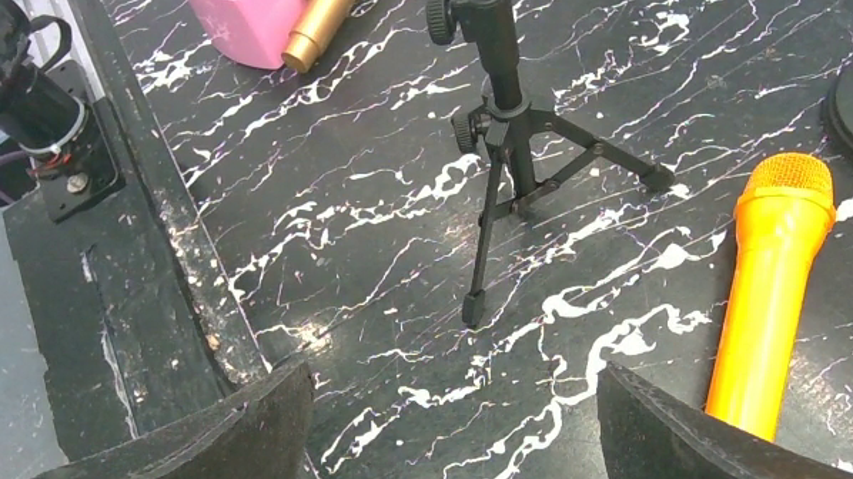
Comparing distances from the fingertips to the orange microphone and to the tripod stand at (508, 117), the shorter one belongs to the tripod stand.
